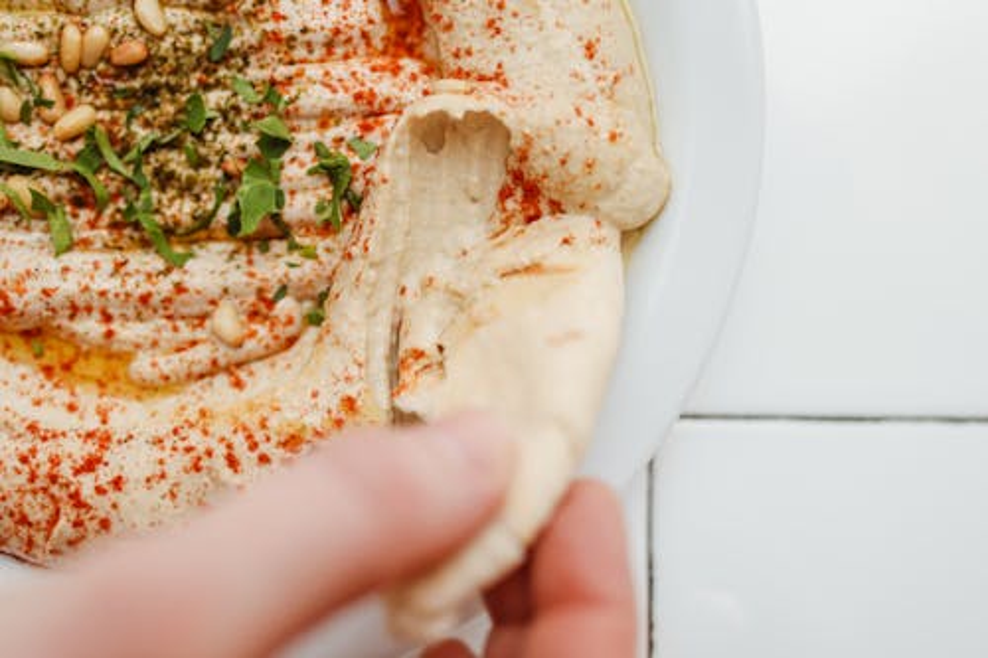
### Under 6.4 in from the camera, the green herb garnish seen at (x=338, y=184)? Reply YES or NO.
NO

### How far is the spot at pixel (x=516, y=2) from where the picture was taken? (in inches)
11.4 in

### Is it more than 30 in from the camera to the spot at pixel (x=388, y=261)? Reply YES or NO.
NO

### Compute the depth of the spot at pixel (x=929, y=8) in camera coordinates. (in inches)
12.8 in

